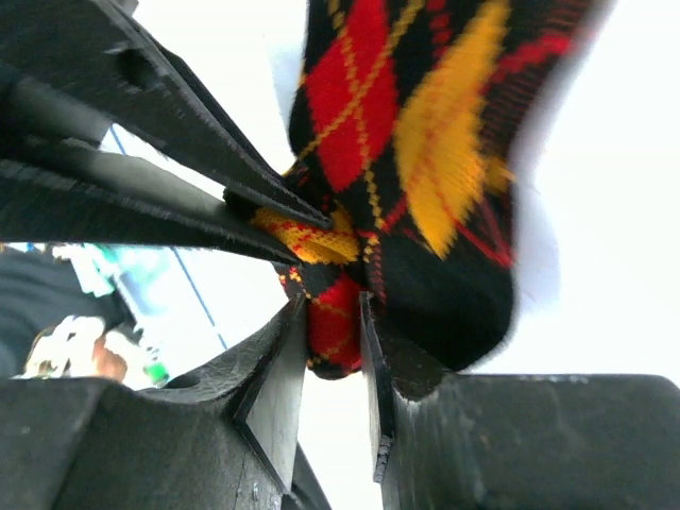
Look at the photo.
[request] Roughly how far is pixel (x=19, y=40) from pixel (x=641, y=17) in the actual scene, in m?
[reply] 0.107
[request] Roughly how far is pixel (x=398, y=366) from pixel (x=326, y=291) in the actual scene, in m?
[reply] 0.060
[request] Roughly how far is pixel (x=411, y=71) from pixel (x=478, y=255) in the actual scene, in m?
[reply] 0.050
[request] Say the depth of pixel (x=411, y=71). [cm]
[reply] 10.3
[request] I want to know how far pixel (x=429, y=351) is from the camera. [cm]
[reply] 13.7
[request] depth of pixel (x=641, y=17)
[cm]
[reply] 7.5
